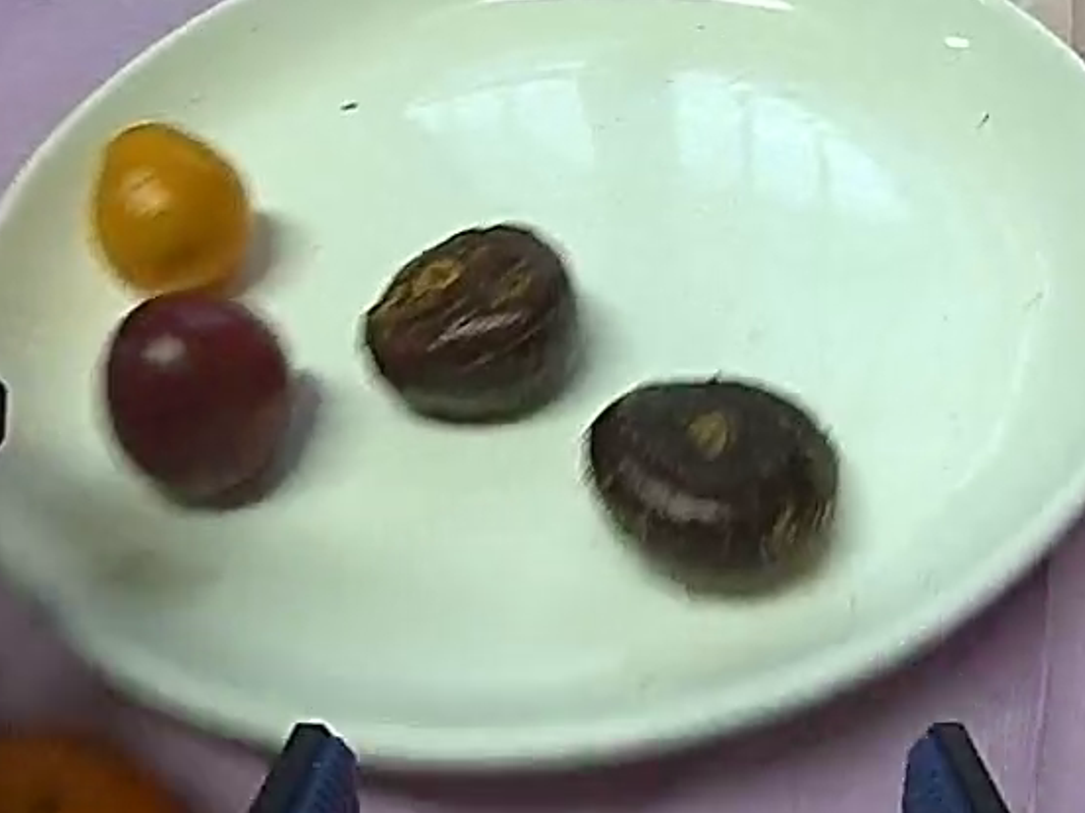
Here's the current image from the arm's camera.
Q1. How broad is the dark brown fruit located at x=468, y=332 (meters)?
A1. 0.041 meters

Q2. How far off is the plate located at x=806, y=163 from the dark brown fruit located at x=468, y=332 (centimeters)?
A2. 10.2 centimeters

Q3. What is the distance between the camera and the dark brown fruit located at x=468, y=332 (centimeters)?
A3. 22.3 centimeters

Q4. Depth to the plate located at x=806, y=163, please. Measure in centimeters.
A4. 27.9 centimeters

